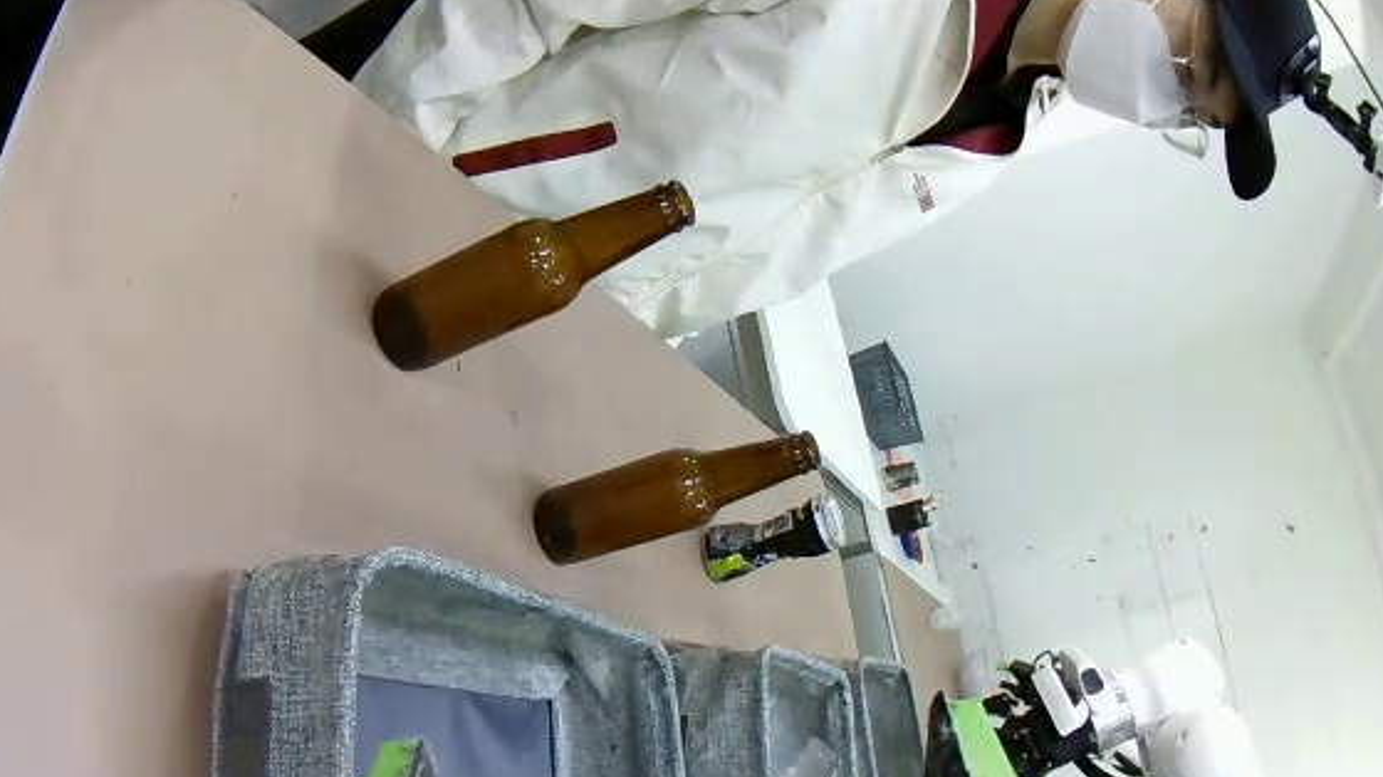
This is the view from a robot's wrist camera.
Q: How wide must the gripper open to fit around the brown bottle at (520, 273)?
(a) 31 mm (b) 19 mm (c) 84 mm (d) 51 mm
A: (d)
